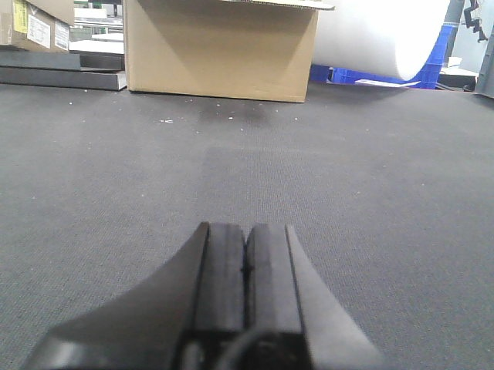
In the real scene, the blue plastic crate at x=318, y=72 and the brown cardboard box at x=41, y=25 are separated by 32.6 in, point to point.
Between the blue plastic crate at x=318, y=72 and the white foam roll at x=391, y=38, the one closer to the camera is the white foam roll.
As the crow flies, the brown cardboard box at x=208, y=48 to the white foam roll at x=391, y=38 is 18.7 in.
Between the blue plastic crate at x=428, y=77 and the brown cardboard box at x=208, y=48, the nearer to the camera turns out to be the brown cardboard box.
